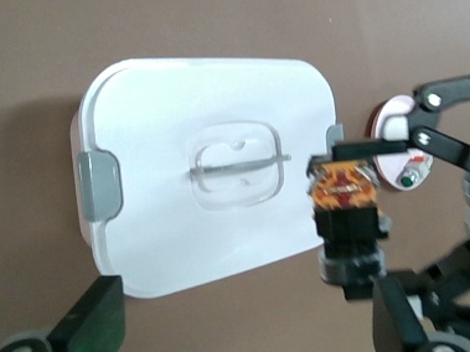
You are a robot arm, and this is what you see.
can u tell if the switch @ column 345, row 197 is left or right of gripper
Right
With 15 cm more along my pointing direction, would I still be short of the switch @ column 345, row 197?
No
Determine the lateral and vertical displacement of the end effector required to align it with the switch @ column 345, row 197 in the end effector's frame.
4.3 cm right, 2.2 cm up
